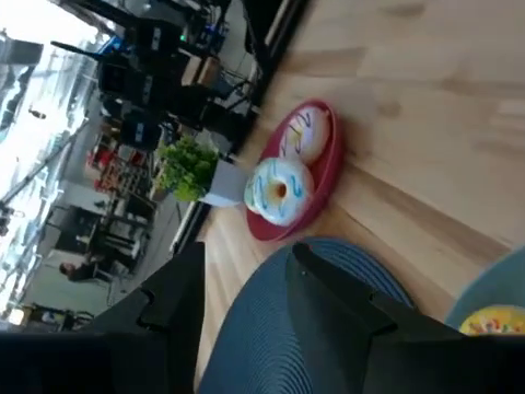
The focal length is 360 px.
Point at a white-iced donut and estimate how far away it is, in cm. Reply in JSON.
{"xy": [283, 182], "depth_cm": 41.6}
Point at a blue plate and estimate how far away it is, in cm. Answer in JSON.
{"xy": [524, 280], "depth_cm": 18.5}
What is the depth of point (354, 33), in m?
0.477
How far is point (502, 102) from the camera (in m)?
0.247
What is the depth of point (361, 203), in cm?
34.6
